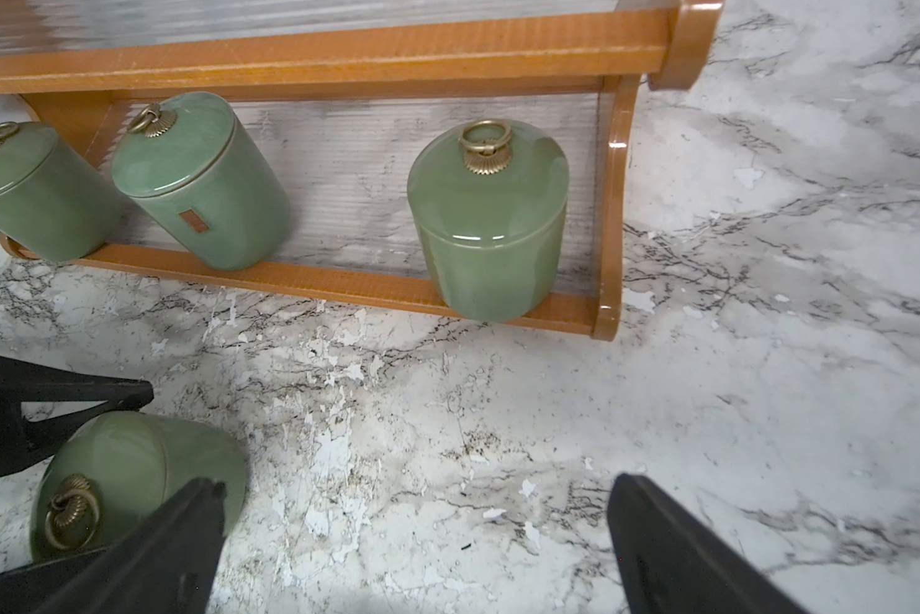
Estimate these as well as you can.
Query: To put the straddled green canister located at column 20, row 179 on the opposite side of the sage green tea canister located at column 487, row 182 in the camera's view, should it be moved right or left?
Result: Right
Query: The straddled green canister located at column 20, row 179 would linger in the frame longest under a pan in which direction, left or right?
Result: Left
